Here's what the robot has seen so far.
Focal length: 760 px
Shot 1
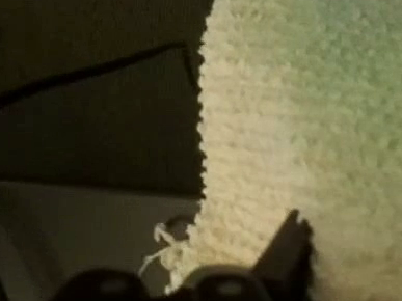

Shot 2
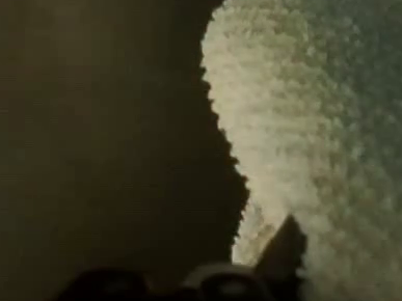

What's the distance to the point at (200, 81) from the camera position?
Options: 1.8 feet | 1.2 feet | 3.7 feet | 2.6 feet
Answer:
1.2 feet
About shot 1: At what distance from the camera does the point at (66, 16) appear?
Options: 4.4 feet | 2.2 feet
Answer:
4.4 feet
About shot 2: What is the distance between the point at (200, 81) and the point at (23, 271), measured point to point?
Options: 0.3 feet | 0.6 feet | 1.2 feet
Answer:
0.6 feet
